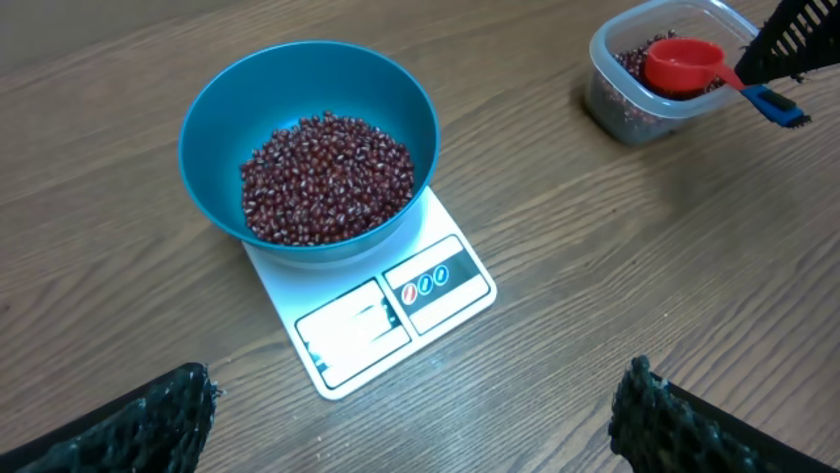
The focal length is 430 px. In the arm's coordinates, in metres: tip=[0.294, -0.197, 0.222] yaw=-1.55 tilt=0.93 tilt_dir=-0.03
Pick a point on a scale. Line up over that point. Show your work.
Scale: at (393, 309)
Spot straight below the gripper: (397, 433)
Gap right in the image ≈ -0.006 m
Gap up in the image ≈ 0.083 m
Image right, in the arm's axes = (cos(yaw), sin(yaw)) = (cos(-1.55), sin(-1.55)) = (0.021, -1.000)
Image up, in the arm's axes = (-sin(yaw), cos(yaw)) = (1.000, 0.021)
Move = gap right × image right + gap up × image up = -0.006 × (0.021, -1.000) + 0.083 × (1.000, 0.021) = (0.083, 0.008) m
Target = tip + move = (0.294, -0.197) + (0.083, 0.008) = (0.377, -0.189) m
Distance to move = √(0.083² + 0.008²) = 0.083 m
Lined up before moving (within 0.02 m)? 0.083 ≥ 0.02, so no
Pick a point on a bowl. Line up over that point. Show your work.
Bowl: at (215, 118)
Spot straight below the gripper: (397, 433)
Gap right in the image ≈ -0.135 m
Gap up in the image ≈ 0.195 m
Image right, in the arm's axes = (cos(yaw), sin(yaw)) = (cos(-1.55), sin(-1.55)) = (0.021, -1.000)
Image up, in the arm's axes = (-sin(yaw), cos(yaw)) = (1.000, 0.021)
Move = gap right × image right + gap up × image up = -0.135 × (0.021, -1.000) + 0.195 × (1.000, 0.021) = (0.192, 0.139) m
Target = tip + move = (0.294, -0.197) + (0.192, 0.139) = (0.486, -0.058) m
Distance to move = √(0.192² + 0.139²) = 0.237 m
Lined up before moving (within 0.02 m)? 0.237 ≥ 0.02, so no
